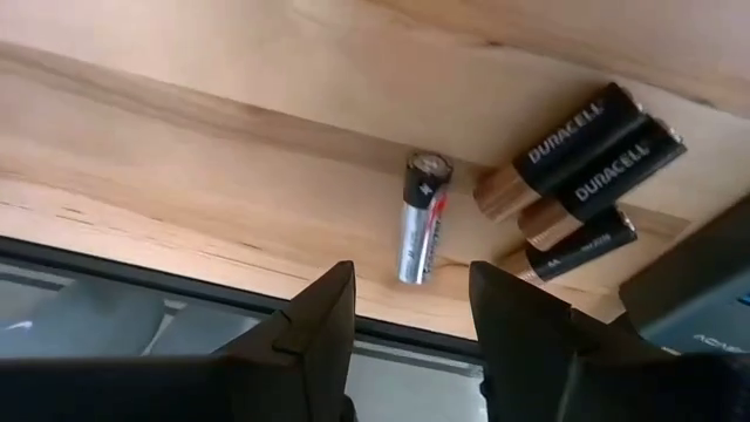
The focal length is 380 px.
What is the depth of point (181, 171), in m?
0.13
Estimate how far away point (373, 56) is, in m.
0.10
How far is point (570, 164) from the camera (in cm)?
10.3
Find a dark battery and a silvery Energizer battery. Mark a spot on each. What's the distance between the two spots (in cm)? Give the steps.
Dark battery: at (605, 233), depth ≈ 12.0 cm
Silvery Energizer battery: at (428, 168), depth ≈ 11.7 cm
Difference in the image plane ≈ 6.0 cm
Depth difference = 12.0 - 11.7 = 0.3 cm
Straight-line distance = √(difference in the image plane² + depth difference²) = √(6.0² + 0.3²) = 6.0 cm
